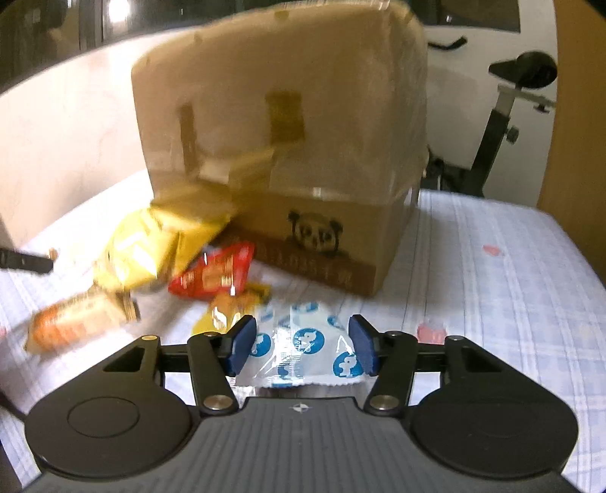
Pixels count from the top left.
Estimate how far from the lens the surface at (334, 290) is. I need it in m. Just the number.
0.240
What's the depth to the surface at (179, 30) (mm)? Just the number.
838
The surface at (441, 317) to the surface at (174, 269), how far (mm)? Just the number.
236
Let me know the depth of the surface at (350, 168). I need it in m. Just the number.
0.175
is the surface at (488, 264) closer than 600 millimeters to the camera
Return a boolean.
true
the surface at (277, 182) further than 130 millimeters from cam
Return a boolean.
true
